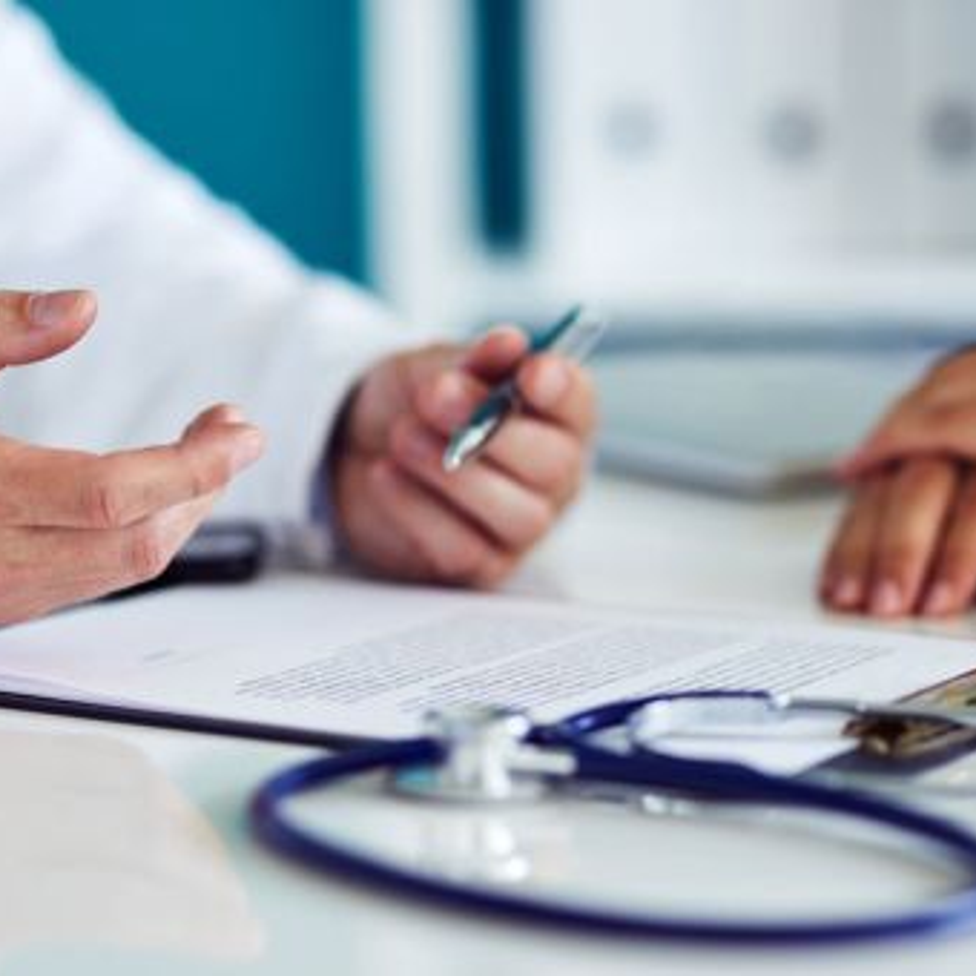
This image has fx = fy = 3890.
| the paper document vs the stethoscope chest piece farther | the paper document |
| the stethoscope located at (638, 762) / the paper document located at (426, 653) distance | 18 cm |
